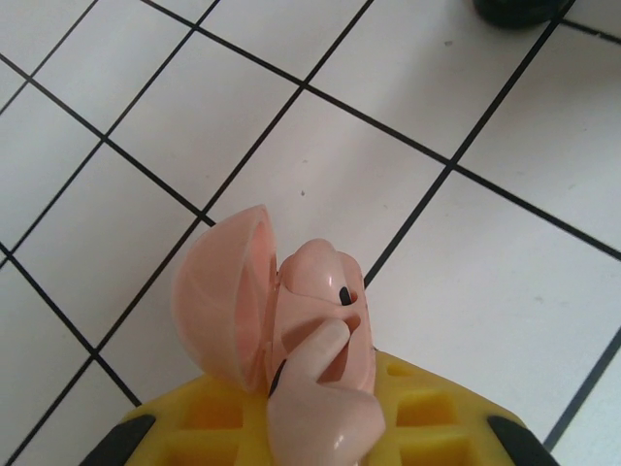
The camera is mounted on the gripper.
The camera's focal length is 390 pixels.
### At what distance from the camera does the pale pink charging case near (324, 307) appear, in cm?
8.2 centimetres.

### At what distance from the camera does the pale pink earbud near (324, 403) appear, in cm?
6.2 centimetres.

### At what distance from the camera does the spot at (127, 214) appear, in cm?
23.8 centimetres.

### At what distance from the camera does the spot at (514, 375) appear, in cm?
16.6 centimetres.

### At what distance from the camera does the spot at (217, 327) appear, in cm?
6.6 centimetres.

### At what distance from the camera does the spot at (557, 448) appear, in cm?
15.6 centimetres.

